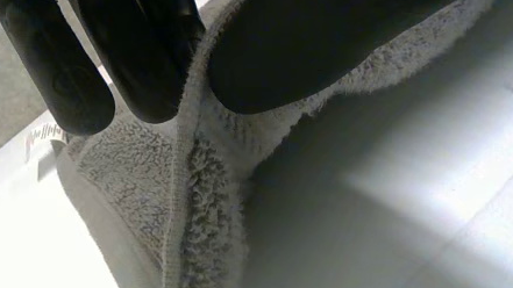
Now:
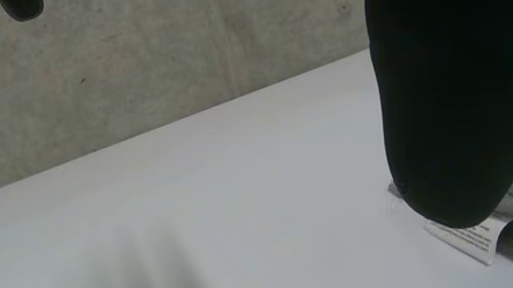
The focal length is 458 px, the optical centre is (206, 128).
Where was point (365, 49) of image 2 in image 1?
out of view
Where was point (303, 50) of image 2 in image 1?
out of view
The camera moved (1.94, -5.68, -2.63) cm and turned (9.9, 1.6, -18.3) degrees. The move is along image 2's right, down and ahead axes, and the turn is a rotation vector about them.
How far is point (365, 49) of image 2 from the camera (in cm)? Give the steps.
Same point in image 1: out of view, so can't triangulate
Estimated depth ≈ 73.9 cm
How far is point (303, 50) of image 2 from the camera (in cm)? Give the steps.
Same point in image 1: out of view, so can't triangulate
Estimated depth ≈ 71.9 cm
